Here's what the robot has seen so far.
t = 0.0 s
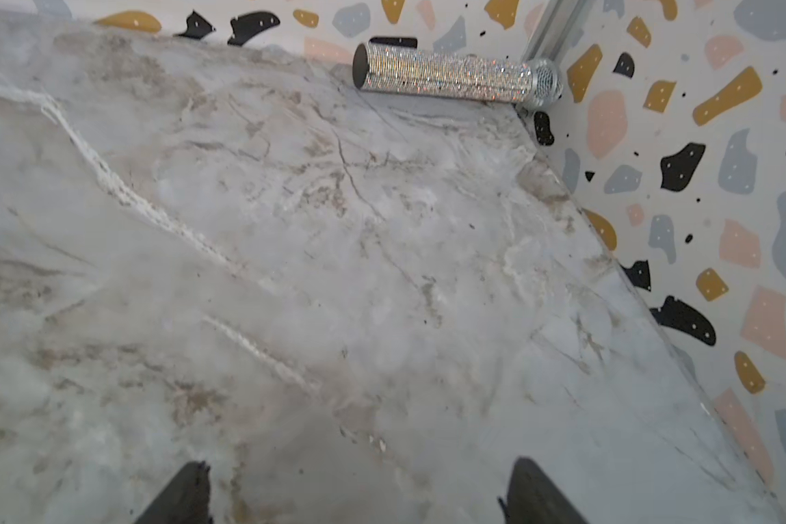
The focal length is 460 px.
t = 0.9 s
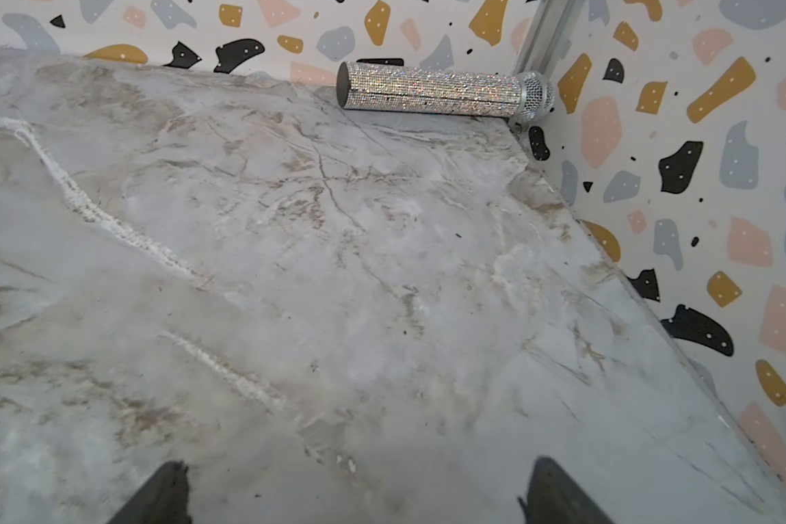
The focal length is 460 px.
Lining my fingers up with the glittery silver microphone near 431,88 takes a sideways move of 71 millimeters to the right.
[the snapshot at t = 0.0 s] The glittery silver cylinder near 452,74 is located 394 millimeters from the end effector's fingertips.
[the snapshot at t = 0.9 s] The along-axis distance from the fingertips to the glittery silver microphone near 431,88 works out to 368 millimeters.
